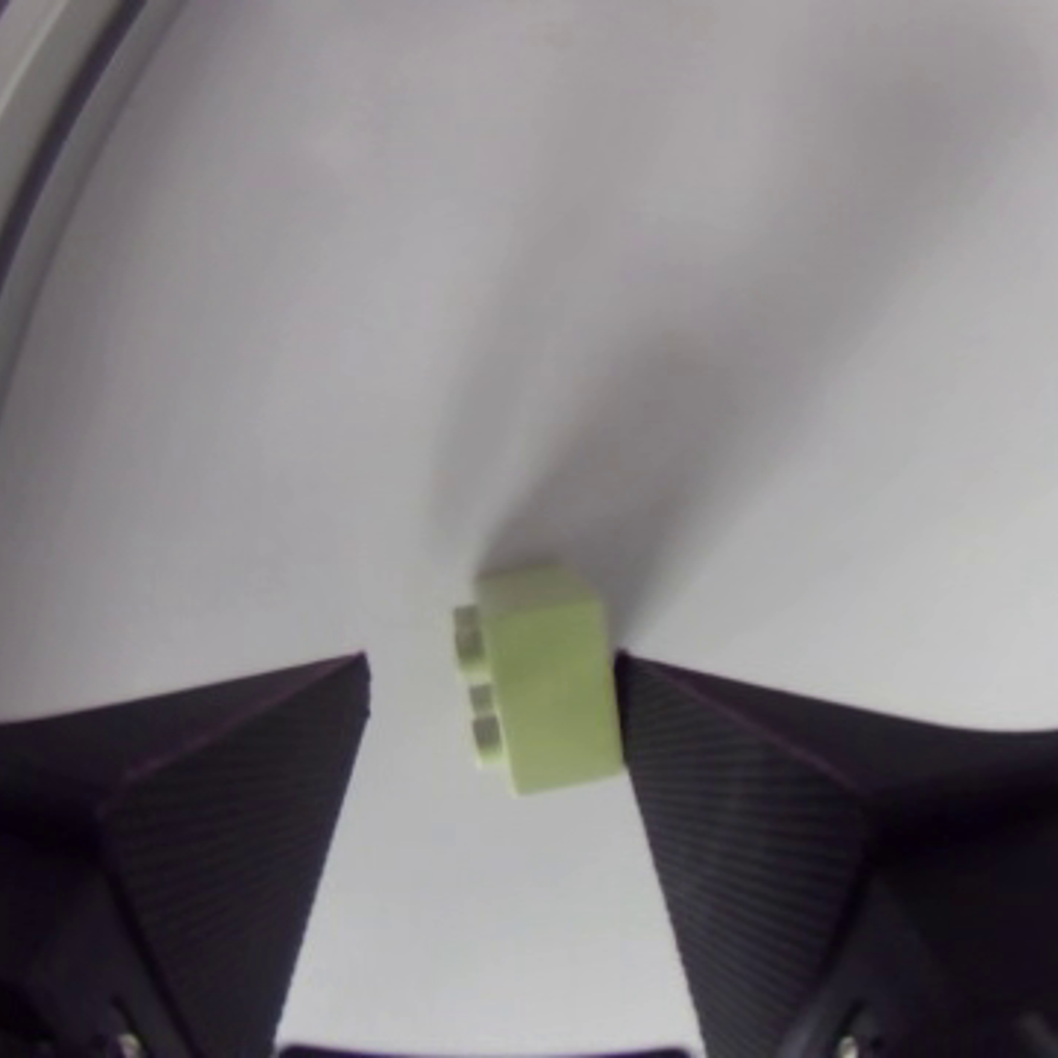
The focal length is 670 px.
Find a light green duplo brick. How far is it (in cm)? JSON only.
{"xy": [542, 683], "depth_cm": 10.0}
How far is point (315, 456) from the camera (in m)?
0.126
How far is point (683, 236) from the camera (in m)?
0.129
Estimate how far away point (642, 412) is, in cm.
13.1
